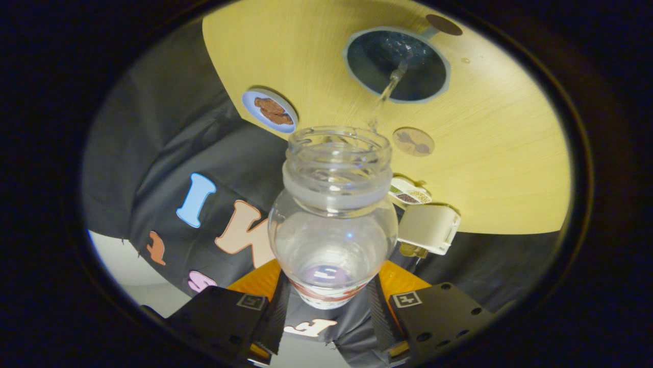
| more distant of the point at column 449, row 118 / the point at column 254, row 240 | The point at column 254, row 240 |
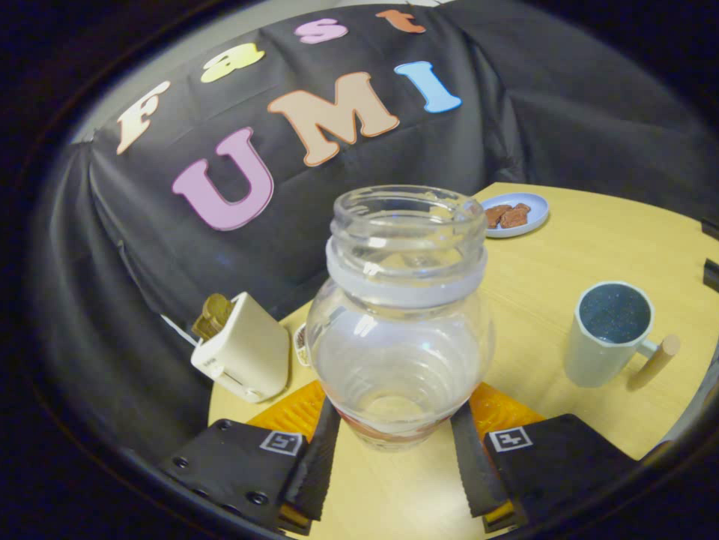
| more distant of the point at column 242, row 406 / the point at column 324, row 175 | The point at column 324, row 175 |
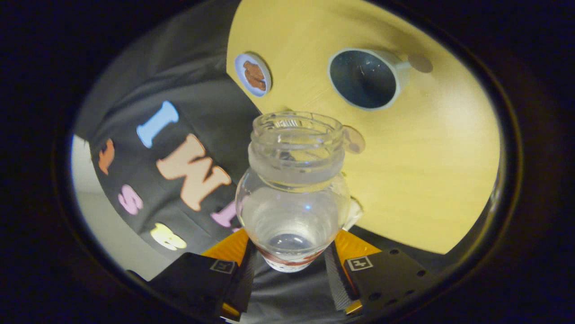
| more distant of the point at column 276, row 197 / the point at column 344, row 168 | The point at column 344, row 168 |
